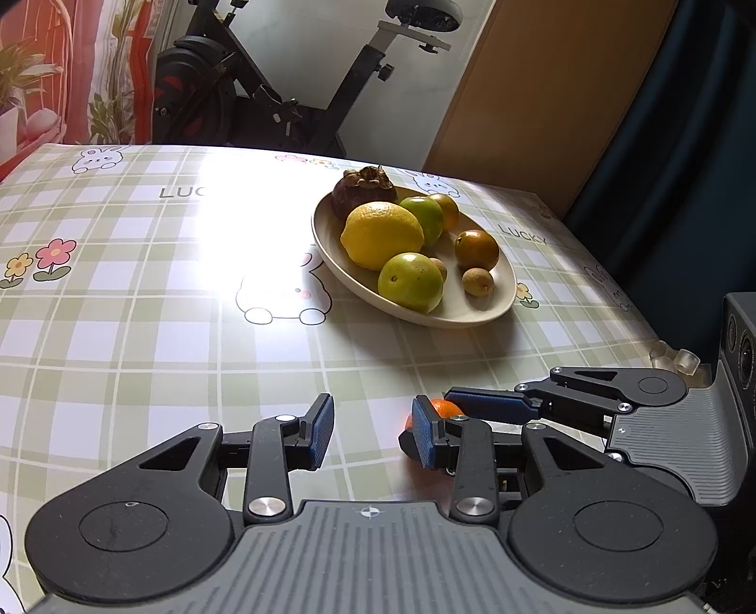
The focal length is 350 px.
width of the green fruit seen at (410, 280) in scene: 44 millimeters.
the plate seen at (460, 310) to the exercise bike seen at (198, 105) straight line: 1073 millimeters.
